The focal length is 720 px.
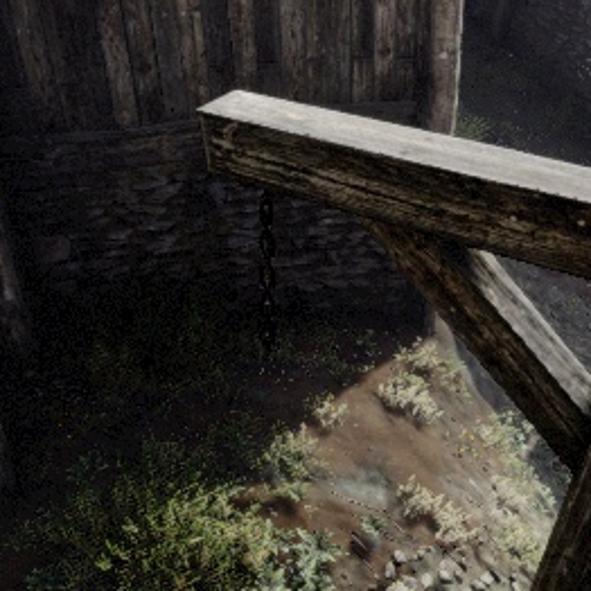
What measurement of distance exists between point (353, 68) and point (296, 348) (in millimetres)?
3144

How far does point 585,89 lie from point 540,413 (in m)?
16.4

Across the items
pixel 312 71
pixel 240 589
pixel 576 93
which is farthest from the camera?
pixel 576 93

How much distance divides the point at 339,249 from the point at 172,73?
2.80 m

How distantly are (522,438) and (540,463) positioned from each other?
0.44 metres

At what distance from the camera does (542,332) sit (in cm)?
198

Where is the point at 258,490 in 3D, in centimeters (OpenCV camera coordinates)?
(-34, 186, 672)

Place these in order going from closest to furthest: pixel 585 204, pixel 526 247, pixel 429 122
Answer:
pixel 585 204, pixel 526 247, pixel 429 122

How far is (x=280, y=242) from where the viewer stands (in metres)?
8.50

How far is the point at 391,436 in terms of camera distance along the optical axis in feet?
24.8

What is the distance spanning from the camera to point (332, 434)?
24.3 feet

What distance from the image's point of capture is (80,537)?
5.90 metres

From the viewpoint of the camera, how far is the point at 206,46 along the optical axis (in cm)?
711

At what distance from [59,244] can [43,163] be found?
0.90 meters

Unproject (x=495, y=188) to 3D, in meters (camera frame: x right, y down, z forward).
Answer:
(0.48, -0.25, 1.72)

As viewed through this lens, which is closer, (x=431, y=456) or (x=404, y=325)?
(x=431, y=456)

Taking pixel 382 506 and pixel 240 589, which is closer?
pixel 240 589

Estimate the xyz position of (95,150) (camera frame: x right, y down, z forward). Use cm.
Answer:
(-197, -142, 736)

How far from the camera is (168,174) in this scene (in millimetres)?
7714

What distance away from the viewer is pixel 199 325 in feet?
28.2

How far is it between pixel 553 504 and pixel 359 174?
8339mm

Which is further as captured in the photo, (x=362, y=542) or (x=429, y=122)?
(x=429, y=122)

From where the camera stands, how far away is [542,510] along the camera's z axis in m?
8.62
